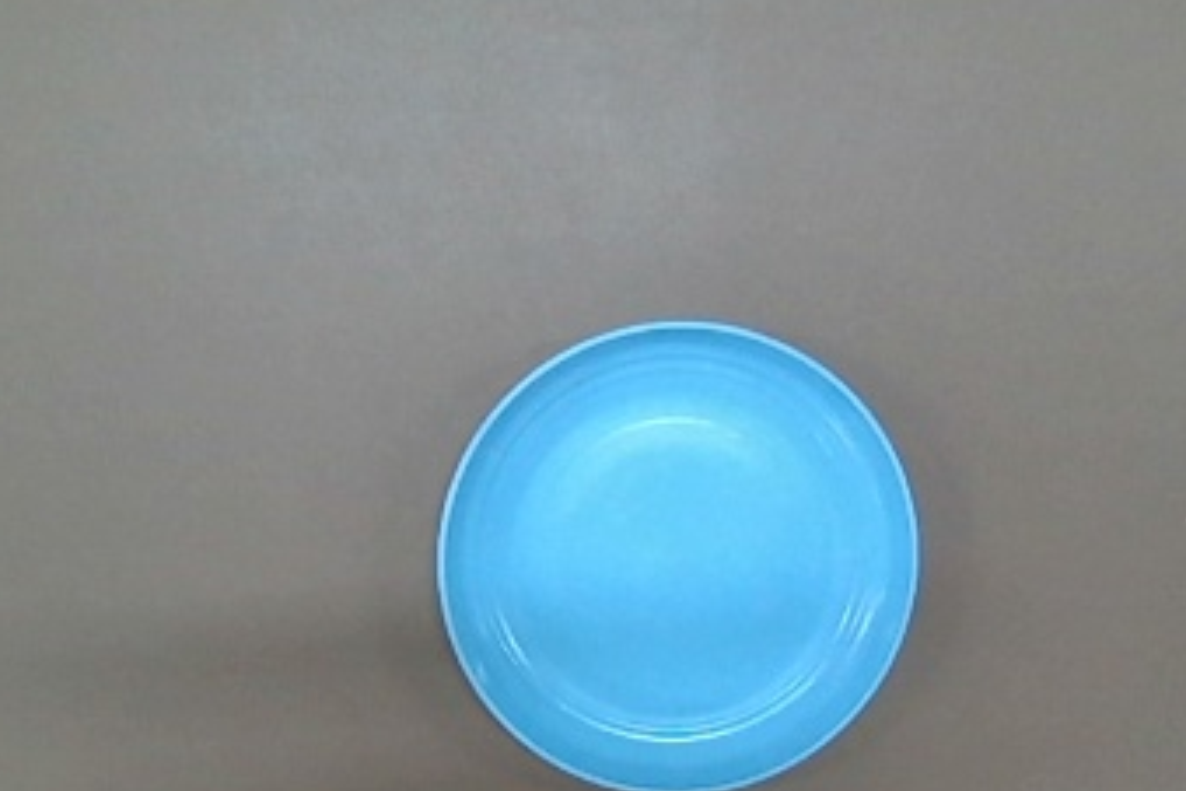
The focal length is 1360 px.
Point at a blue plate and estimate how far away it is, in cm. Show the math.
Location: (680, 516)
Edge pixels: (439, 558), (914, 558)
Apparent size = 914 - 439 = 475 px
Actual size ≈ 19.6 cm
Depth = focal length * actual size / apparent size = 1360 * 19.6 / 475 = 56.1 cm
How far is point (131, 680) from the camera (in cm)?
57.6
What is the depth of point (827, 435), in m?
0.562
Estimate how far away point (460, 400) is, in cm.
56.3
